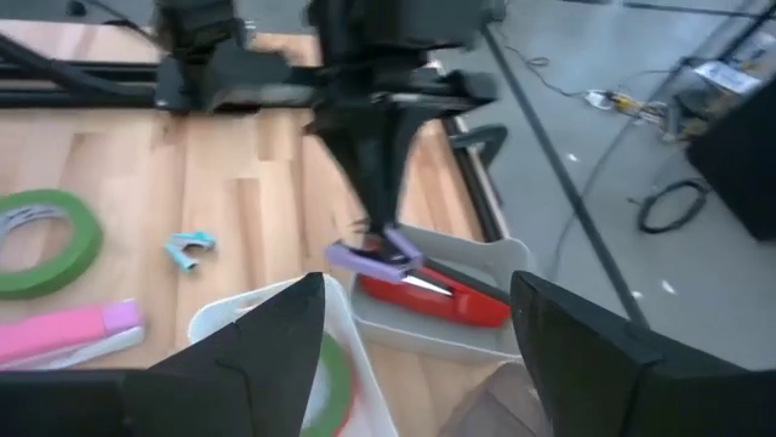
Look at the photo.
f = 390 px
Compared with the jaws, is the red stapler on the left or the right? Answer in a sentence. With respect to the fingers, the red stapler is located on the right.
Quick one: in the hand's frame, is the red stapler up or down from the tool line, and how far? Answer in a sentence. Measured in the wrist cam image, the red stapler's vertical distance from the end effector's aim line is 17.6 cm down.
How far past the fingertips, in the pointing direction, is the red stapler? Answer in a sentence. Along the tool axis, the red stapler sits beyond the tool tip by 29.2 cm.
